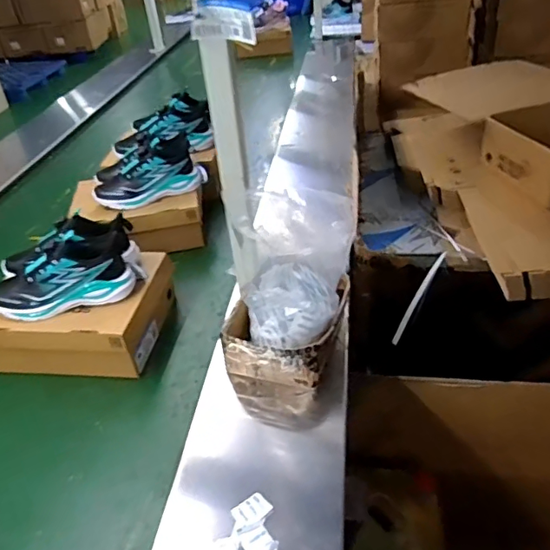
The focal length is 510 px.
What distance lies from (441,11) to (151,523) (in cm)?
169.0

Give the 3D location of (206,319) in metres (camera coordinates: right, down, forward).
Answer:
(-0.136, 0.089, 1.021)

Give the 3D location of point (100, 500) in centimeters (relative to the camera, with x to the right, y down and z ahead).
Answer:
(-25.4, 32.8, 74.2)

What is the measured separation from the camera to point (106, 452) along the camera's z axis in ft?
2.660

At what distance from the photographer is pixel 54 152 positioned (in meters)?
1.901

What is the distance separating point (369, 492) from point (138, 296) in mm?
648

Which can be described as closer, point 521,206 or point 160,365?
point 160,365

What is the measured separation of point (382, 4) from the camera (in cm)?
169.5

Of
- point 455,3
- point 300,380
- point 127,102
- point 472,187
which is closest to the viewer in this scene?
point 300,380

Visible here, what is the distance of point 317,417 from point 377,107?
1399 mm

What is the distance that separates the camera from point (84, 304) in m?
0.884

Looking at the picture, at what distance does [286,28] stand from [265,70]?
0.742ft

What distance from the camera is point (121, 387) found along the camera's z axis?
35.97 inches

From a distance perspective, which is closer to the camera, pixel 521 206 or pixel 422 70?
pixel 521 206

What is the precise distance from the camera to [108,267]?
0.870 metres

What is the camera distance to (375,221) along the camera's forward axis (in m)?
1.193

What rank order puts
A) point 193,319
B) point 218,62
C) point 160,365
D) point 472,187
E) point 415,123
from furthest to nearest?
point 415,123 → point 472,187 → point 193,319 → point 160,365 → point 218,62

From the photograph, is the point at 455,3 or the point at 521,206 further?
the point at 455,3

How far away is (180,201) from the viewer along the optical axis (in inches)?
46.72

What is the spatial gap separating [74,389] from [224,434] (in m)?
0.742

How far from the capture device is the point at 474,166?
3.900ft

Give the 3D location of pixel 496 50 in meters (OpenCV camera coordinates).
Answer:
(0.798, -0.808, 1.836)

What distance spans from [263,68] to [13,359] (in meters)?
2.121
